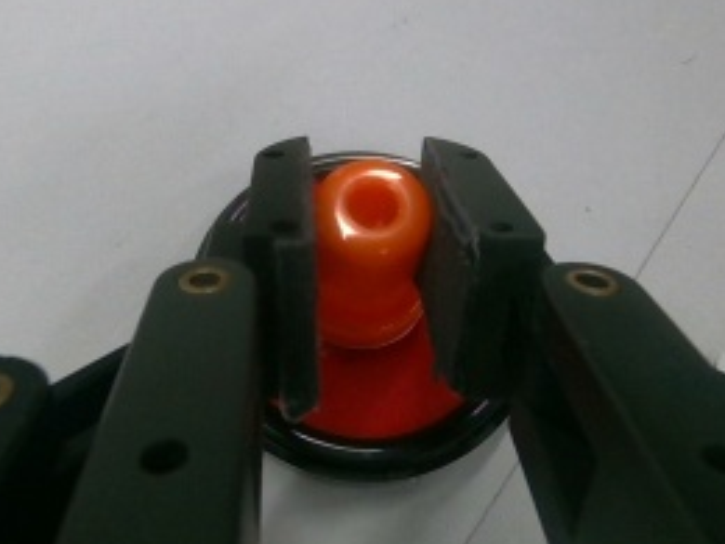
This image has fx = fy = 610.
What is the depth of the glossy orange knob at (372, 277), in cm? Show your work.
Real size ≈ 3.2 cm
Edges: (372, 160), (372, 347)
Size in the image = 347 − 160 = 187 px
Distance = focal length × real size ÷ size in the image = 610 × 3.2 ÷ 187 = 10.4 cm
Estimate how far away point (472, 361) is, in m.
0.086
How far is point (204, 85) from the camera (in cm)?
15.5
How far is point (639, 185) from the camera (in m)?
0.144
